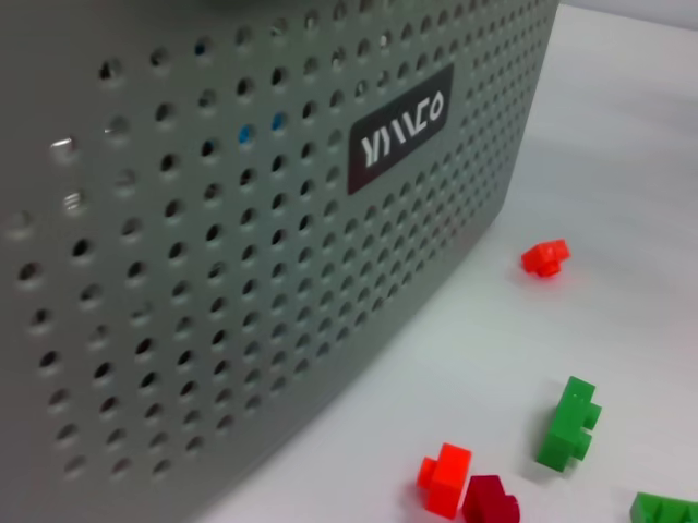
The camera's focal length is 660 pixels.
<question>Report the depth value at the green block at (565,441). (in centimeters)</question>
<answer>22 centimeters.</answer>
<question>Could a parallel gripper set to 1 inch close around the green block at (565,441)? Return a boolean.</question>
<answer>True</answer>
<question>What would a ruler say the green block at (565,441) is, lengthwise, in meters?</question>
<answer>0.03 meters.</answer>
